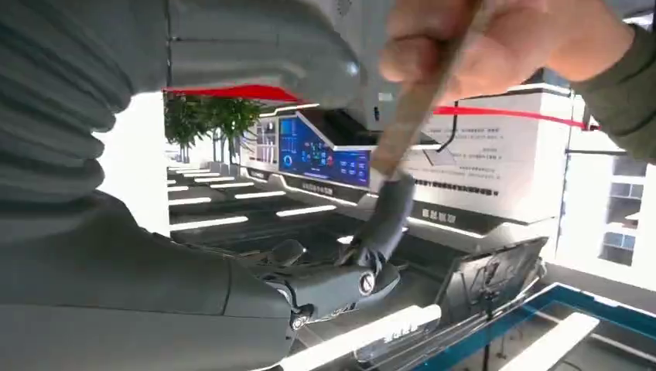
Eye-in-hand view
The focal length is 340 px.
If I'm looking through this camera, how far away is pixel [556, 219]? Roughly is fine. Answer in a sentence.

Seen from the camera, pixel [556, 219] lies at a depth of 5.1 metres.

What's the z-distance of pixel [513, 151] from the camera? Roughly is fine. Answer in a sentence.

From the lens, pixel [513, 151] is about 4.6 metres away.

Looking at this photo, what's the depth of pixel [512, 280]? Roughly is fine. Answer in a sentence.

The camera sees pixel [512, 280] at a depth of 3.1 metres.

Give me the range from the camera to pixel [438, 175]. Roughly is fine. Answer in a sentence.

Pixel [438, 175] sits 5.6 metres from the camera.

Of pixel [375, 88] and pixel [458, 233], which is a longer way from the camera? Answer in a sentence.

For pixel [375, 88] versus pixel [458, 233], the deeper object is pixel [458, 233].

